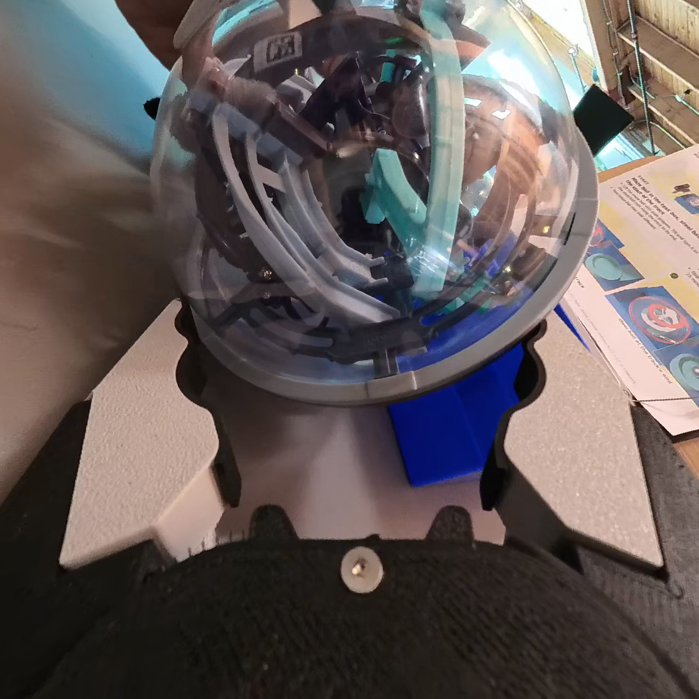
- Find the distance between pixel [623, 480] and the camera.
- 0.07 m from the camera.
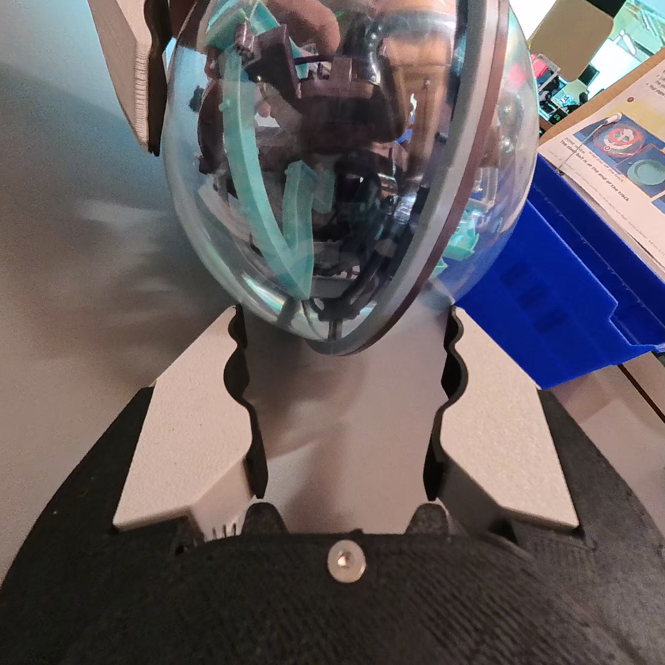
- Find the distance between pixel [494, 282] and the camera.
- 0.27 m from the camera.
